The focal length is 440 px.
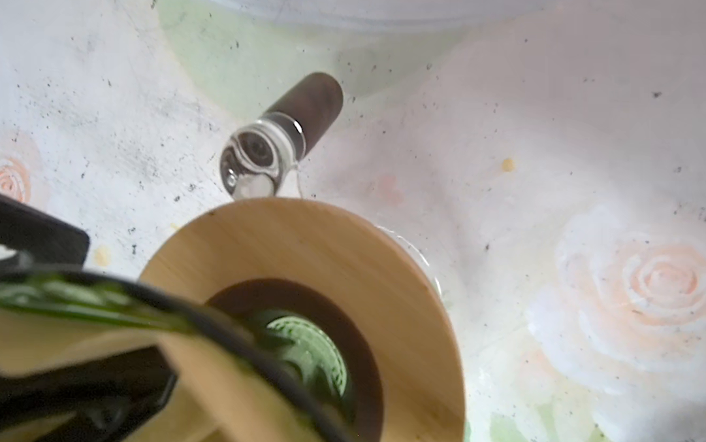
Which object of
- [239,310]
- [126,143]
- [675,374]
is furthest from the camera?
[126,143]

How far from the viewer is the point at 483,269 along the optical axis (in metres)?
0.222

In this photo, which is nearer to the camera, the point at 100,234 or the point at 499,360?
the point at 499,360

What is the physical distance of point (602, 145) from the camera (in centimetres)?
21.0

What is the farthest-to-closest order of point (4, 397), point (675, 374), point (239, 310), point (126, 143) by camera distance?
1. point (126, 143)
2. point (675, 374)
3. point (239, 310)
4. point (4, 397)

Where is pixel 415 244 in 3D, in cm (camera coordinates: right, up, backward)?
(3.2, -1.3, -22.9)

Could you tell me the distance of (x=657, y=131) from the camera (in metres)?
0.205

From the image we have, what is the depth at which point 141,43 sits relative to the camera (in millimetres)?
263

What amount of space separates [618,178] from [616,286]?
48 millimetres

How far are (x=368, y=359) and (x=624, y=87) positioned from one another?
180mm

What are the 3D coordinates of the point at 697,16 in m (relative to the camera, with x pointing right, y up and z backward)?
(0.153, 0.085, -0.201)

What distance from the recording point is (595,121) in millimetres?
210

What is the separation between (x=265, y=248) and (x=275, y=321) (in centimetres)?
1.8

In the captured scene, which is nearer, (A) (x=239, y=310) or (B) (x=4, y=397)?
(B) (x=4, y=397)

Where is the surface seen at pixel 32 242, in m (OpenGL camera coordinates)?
(-0.079, -0.005, -0.107)

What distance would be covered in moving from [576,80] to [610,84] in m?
0.015

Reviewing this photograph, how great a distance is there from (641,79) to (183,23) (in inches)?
9.44

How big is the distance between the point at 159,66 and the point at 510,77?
0.196 meters

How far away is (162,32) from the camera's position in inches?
10.22

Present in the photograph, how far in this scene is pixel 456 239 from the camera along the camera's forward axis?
0.736ft

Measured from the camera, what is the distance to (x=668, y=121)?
0.204 metres

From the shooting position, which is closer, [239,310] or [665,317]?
[239,310]

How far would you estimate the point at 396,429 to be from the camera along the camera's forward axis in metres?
0.108
